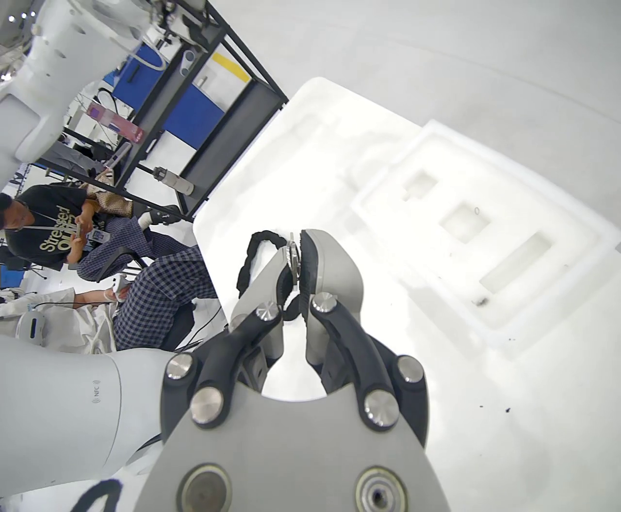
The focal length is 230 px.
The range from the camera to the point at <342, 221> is 47.5 centimeters.
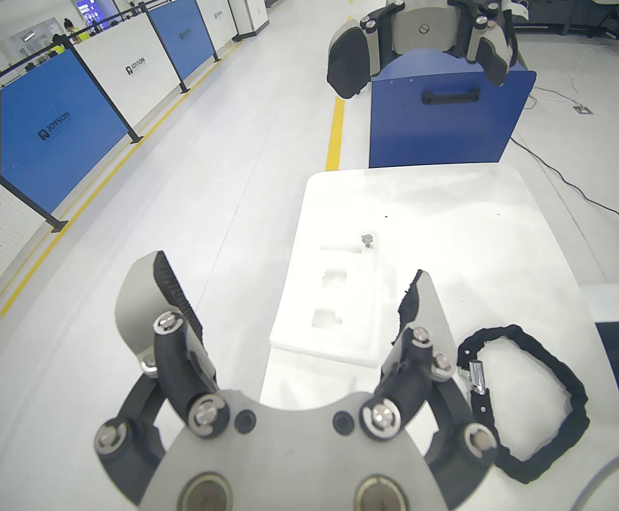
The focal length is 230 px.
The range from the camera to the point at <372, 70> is 22.5 centimeters.
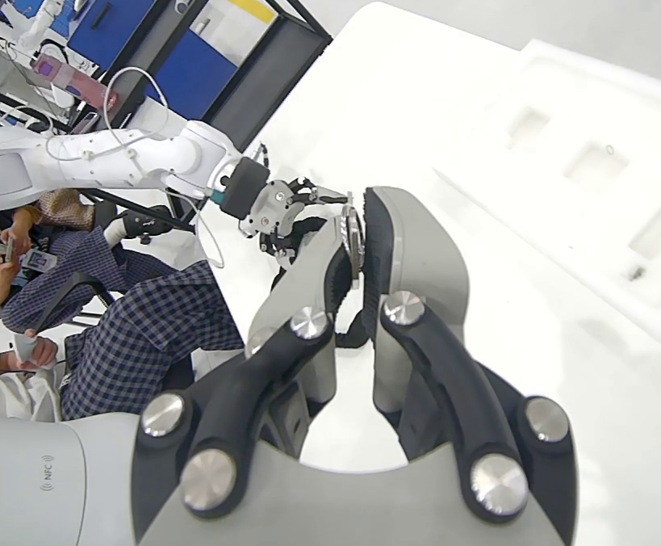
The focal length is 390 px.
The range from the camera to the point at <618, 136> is 34.3 centimeters.
